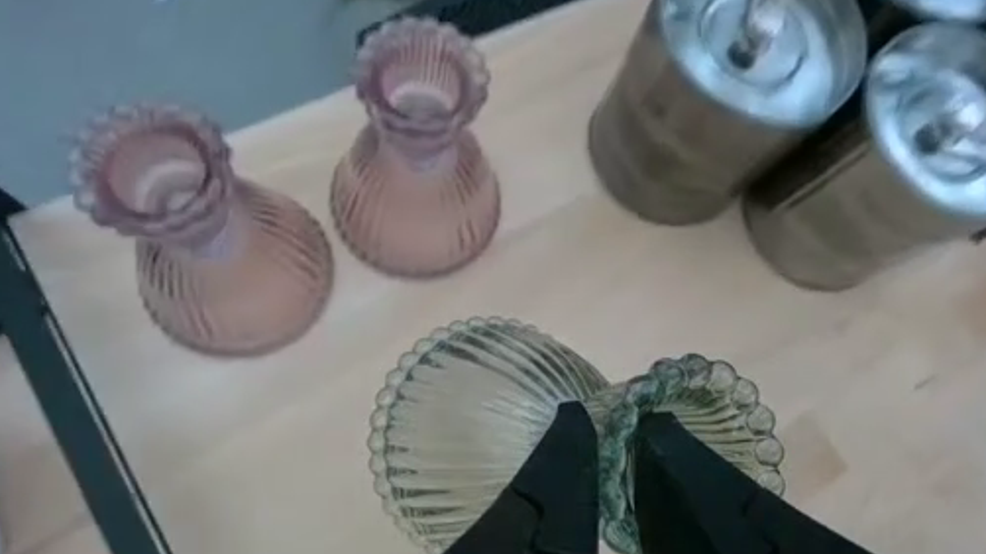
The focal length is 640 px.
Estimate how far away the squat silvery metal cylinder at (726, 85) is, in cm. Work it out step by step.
True size ≈ 6.7 cm
Edge pixels: (653, 3), (784, 151)
Size in the image = √((784 − 653)² + (151 − 3)²) = 198 px
Distance from the camera = focal length × true size ÷ size in the image = 640 × 6.7 ÷ 198 = 21.7 cm
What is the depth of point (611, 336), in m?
0.270
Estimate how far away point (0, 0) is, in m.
1.239
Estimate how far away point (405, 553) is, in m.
0.235
